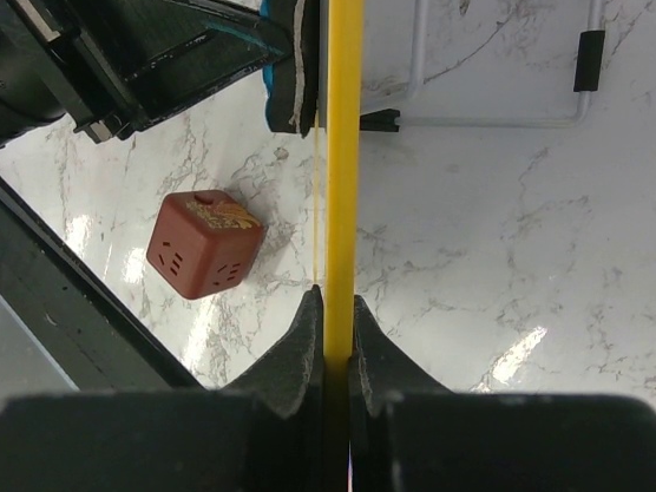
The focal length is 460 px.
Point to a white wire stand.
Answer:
(502, 118)

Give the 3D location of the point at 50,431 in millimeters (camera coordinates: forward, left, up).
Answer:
(34, 20, -13)

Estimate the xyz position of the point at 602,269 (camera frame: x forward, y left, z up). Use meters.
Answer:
(0.228, -0.139, -0.012)

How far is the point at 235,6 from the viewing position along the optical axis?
0.726 feet

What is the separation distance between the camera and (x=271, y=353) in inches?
3.85

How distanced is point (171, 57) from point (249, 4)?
0.13 meters

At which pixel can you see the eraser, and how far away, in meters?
(292, 53), 0.221 meters

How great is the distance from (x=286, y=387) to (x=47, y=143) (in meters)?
0.54

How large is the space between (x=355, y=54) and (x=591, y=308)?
0.21 m

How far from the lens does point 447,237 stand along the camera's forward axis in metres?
0.27

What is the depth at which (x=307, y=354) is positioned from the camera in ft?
0.32

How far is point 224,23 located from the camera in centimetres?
21.3

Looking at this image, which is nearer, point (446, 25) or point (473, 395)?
point (473, 395)

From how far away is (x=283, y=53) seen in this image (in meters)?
0.22

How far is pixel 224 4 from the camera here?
0.719 feet

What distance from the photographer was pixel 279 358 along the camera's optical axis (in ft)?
0.31

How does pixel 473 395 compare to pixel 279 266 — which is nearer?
pixel 473 395

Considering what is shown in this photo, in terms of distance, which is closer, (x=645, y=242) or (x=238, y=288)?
(x=645, y=242)

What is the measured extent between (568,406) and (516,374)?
0.830 ft
